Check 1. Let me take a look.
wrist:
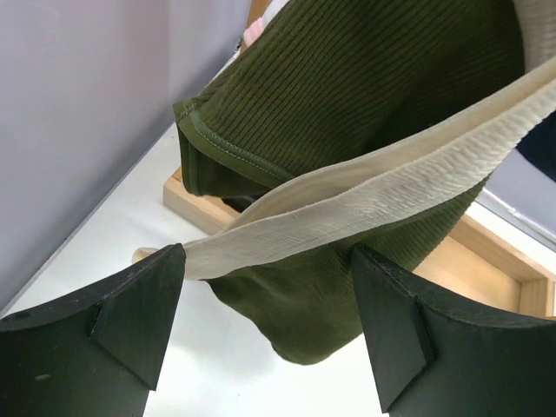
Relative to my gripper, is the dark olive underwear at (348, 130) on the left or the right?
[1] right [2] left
1
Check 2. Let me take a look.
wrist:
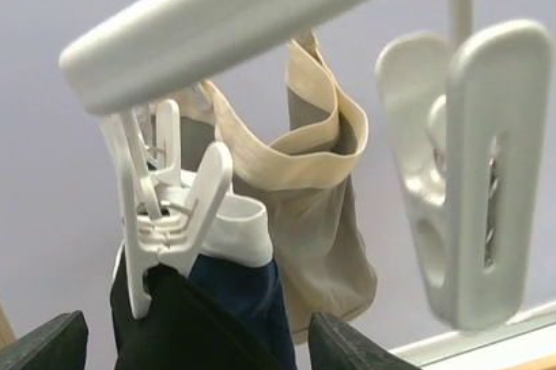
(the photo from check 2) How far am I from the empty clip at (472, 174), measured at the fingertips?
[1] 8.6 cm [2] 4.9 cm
1
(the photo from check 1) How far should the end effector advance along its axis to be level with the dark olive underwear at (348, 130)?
1.9 cm
